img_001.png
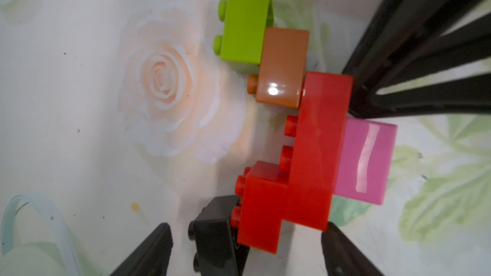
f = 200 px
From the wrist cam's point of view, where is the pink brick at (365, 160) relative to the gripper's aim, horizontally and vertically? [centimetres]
5.2 cm right / 3.5 cm up.

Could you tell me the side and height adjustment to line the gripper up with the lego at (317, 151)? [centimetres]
3.1 cm right / 3.8 cm up.

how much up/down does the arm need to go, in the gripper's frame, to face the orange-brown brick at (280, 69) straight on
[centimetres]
6.8 cm up.

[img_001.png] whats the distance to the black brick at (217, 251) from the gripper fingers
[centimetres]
2.2 cm.

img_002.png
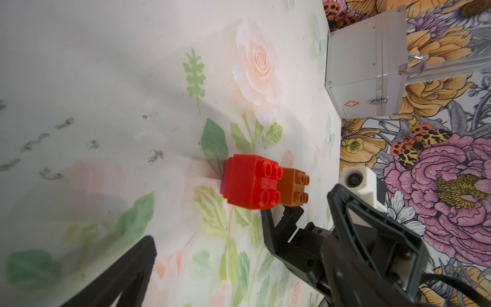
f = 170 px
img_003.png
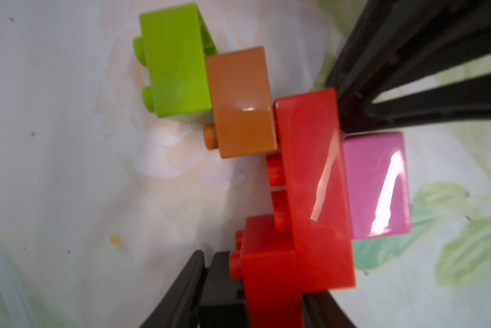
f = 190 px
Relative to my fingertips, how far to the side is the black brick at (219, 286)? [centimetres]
1.3 cm left.

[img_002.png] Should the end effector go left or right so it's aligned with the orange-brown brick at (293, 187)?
Right.

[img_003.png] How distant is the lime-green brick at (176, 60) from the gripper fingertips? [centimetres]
9.1 cm.

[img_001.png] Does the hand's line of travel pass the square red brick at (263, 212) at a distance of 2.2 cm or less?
Yes.

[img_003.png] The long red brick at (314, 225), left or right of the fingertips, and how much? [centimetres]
2.3 cm right.

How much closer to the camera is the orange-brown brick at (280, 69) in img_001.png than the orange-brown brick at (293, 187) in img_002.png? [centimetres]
7.4 cm.

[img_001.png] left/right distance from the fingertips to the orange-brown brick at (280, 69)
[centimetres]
1.5 cm right.

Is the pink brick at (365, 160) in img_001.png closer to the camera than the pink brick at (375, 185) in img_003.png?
No.

